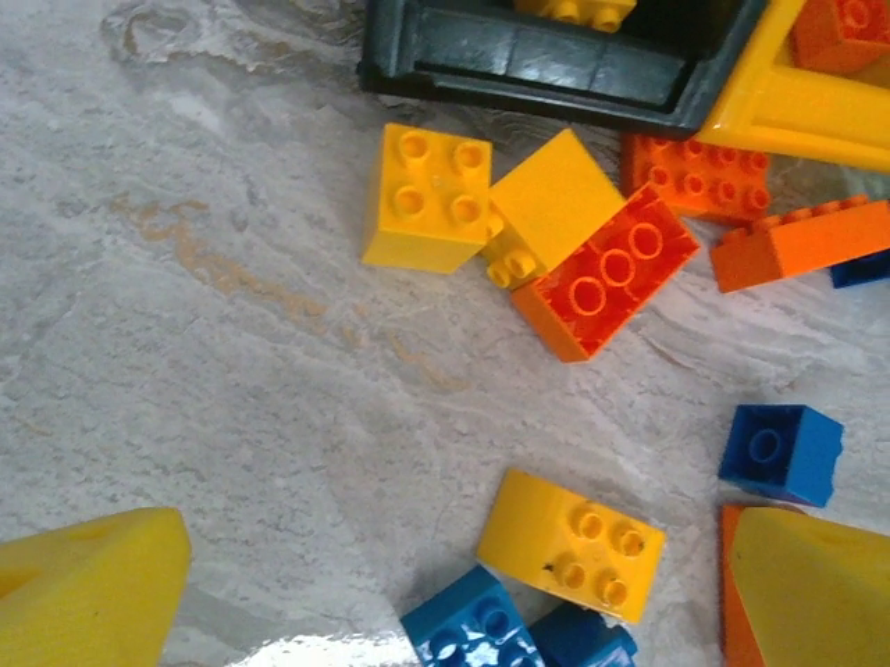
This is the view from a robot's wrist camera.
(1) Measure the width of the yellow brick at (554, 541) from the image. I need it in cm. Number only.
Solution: 3.1
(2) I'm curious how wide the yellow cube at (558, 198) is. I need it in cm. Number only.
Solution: 3.1
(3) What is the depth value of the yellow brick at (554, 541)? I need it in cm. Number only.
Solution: 17.2
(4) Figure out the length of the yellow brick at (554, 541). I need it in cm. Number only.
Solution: 5.7
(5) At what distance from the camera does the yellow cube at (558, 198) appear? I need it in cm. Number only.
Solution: 17.2
